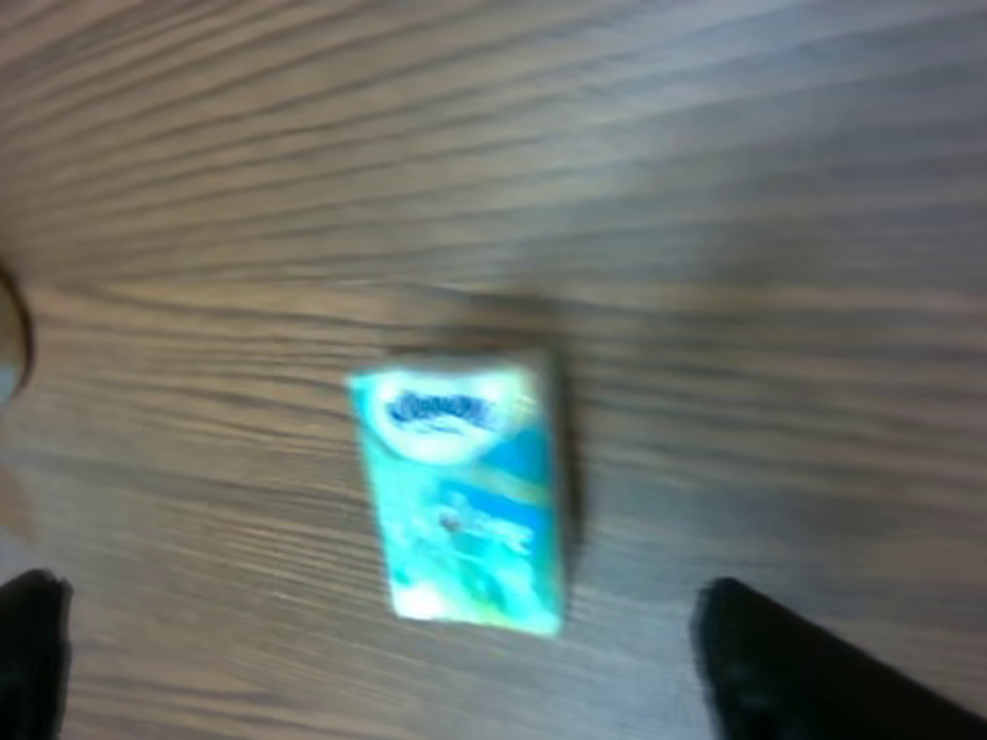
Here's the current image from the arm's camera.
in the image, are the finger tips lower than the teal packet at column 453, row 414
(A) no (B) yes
(B)
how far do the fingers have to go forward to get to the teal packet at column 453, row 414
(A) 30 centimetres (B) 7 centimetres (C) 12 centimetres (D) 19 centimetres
(B)
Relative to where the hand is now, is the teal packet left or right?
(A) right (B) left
(A)
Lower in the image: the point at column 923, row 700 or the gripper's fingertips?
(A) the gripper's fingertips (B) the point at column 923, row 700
(B)
